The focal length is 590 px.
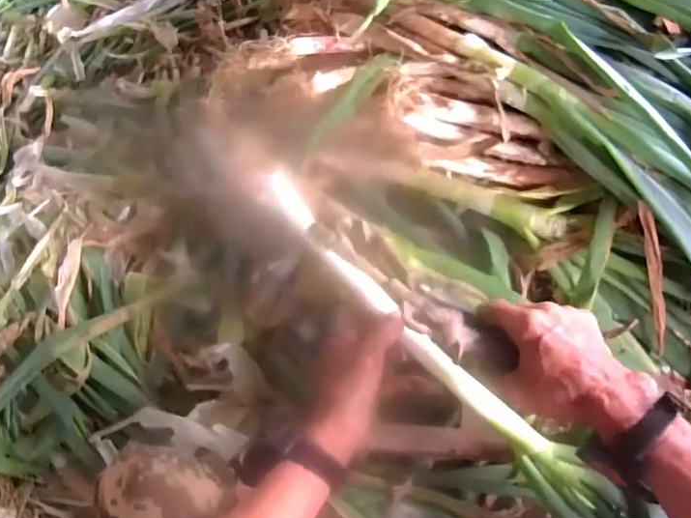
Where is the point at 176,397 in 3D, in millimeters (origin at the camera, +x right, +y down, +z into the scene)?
(-254, 210, 852)

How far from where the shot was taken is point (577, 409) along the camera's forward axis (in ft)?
1.314

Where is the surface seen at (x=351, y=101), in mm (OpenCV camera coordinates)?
(6, -187, 691)

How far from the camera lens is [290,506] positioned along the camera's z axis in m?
0.439

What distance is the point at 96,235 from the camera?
0.933 metres

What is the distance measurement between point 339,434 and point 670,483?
26.7 cm

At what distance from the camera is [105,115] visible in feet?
3.808

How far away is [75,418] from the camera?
0.803 m

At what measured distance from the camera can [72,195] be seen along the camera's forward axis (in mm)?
990

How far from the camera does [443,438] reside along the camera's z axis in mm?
596

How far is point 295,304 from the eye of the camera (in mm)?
919

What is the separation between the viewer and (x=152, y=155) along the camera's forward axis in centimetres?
110.7

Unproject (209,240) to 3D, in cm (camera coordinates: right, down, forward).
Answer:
(-21.9, -2.9, 93.8)
